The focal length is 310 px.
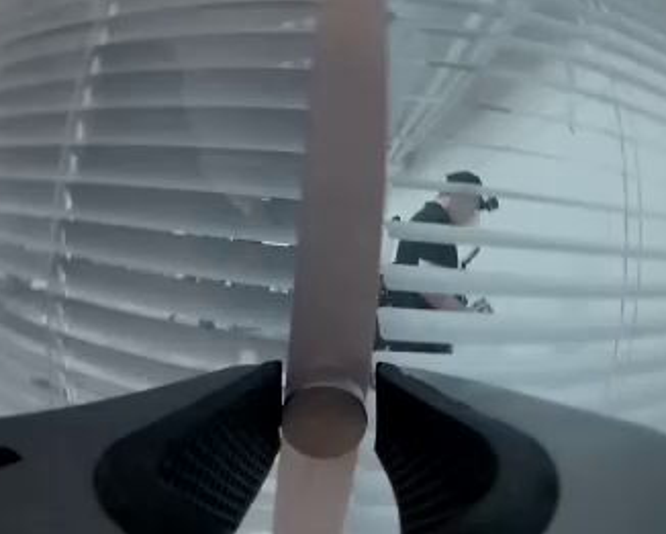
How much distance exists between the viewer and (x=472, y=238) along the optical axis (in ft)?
0.46

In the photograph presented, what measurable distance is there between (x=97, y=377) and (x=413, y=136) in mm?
222

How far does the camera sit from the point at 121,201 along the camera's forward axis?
14.8 centimetres

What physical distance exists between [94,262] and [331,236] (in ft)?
0.46

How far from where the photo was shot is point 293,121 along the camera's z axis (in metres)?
0.14

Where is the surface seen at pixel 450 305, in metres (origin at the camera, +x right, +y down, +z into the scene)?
(0.055, 0.019, 0.143)

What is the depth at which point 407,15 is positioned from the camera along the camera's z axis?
12.8 cm

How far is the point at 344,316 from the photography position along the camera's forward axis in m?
0.12

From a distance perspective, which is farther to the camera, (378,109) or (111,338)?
(111,338)

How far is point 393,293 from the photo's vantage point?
142mm

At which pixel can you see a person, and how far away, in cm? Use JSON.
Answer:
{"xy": [438, 250], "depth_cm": 14.1}

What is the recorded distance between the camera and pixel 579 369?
146 millimetres

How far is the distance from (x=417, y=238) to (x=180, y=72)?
15.4 centimetres

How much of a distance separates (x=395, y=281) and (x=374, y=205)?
0.140 feet

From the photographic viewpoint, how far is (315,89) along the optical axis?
11.0 cm

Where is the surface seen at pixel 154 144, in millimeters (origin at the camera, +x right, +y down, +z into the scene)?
(-98, -64, 144)

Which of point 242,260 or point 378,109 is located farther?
point 242,260
